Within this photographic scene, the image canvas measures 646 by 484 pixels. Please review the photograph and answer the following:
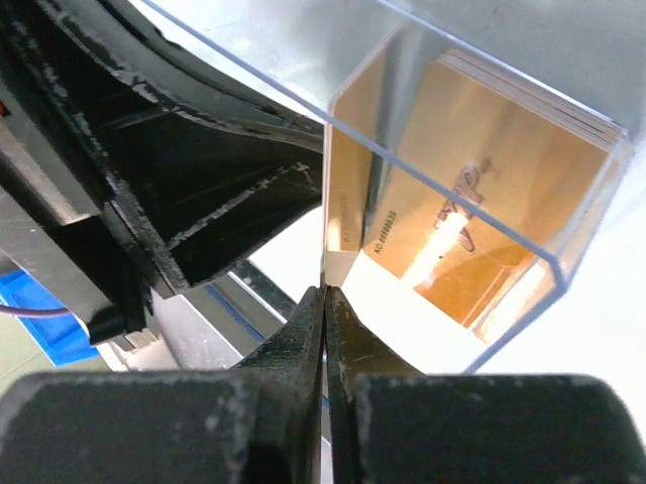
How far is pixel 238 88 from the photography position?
13.5 centimetres

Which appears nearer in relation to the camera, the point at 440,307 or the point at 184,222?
the point at 184,222

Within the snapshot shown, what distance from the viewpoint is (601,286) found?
0.139m

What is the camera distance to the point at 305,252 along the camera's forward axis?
0.808ft

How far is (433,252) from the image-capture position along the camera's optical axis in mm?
154

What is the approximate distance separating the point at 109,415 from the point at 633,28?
0.128 meters

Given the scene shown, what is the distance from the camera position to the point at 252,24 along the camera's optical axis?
0.178 metres

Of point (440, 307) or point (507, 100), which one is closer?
point (507, 100)

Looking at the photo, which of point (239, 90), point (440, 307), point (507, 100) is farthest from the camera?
point (440, 307)

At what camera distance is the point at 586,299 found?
5.72 inches

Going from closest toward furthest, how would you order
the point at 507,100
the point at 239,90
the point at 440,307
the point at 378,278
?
the point at 507,100
the point at 239,90
the point at 440,307
the point at 378,278

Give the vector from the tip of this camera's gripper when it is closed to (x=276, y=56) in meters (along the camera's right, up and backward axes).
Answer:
(-0.020, 0.094, -0.030)

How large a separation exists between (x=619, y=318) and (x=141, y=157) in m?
0.155

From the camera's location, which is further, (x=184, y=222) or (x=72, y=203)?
(x=184, y=222)

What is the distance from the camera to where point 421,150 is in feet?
0.439

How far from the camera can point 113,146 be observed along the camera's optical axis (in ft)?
0.339

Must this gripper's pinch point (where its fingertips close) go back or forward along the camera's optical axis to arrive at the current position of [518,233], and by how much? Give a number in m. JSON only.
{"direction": "back", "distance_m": 0.028}

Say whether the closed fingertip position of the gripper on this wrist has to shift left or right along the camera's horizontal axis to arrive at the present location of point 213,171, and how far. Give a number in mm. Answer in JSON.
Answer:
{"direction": "left", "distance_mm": 34}

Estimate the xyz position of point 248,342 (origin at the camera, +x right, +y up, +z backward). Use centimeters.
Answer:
(-6.4, -8.6, -37.2)

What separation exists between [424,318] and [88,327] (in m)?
0.142

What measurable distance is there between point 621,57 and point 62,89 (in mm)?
127

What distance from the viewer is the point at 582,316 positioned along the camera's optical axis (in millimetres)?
149

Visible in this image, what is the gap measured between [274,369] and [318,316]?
0.112ft

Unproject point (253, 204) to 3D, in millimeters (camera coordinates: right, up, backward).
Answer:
(-23, 13, -146)

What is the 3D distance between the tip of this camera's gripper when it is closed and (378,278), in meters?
0.068

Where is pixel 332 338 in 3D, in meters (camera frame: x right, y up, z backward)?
(0.002, -0.021, -0.097)

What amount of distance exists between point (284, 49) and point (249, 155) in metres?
0.066
